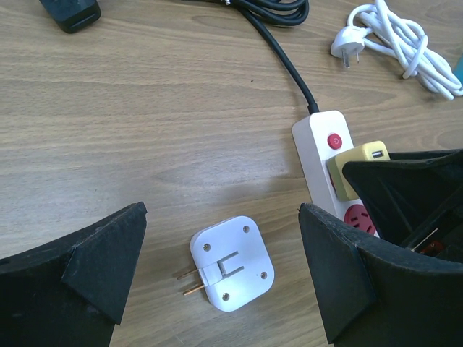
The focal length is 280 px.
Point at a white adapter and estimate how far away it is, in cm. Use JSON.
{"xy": [228, 251], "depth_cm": 22.0}
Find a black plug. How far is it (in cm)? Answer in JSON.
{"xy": [73, 14], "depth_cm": 20.6}
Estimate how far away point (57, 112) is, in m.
0.205
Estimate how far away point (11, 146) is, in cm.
19.0
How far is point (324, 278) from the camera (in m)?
0.114
